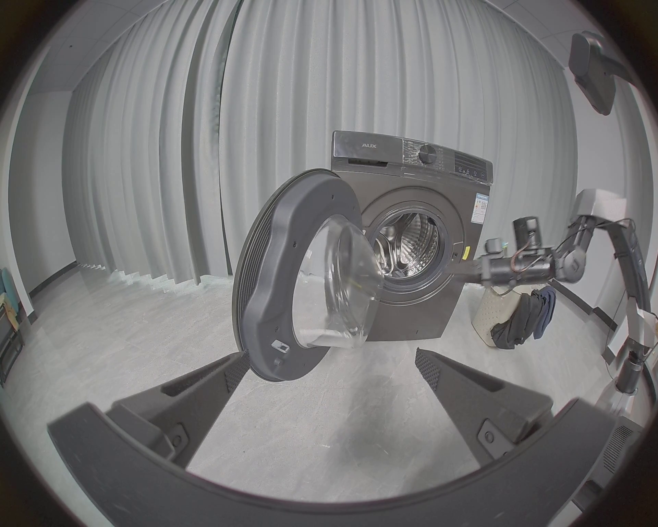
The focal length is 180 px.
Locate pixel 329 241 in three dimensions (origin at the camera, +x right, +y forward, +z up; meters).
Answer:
(0.002, 0.295, 0.035)

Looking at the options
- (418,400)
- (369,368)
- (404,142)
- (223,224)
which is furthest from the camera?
(223,224)

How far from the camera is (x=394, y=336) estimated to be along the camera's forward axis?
770 mm

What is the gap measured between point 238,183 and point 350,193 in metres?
0.962

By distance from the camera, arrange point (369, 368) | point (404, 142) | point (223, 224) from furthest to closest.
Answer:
1. point (223, 224)
2. point (369, 368)
3. point (404, 142)

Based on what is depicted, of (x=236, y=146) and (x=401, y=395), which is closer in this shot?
(x=401, y=395)

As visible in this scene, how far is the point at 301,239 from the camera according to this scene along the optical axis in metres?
0.248

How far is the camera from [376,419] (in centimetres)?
46.8

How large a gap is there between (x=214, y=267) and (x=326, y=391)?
114.0 cm

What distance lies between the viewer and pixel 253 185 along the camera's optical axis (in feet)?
3.309

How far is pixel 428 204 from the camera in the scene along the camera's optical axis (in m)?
0.539

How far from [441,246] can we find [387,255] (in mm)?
328

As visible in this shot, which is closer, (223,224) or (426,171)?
(426,171)

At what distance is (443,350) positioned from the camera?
725mm

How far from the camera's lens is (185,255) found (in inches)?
41.51

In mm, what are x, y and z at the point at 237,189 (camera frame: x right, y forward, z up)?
(-588, 1031, 473)

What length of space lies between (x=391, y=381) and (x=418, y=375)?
12.2 cm

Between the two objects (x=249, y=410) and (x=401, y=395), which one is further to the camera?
(x=401, y=395)

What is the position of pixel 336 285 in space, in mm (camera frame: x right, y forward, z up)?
(13, 295, -38)

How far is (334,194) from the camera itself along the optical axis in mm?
310

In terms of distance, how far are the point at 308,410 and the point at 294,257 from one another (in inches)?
22.56

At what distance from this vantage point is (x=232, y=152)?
3.017ft

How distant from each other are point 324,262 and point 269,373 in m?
0.197
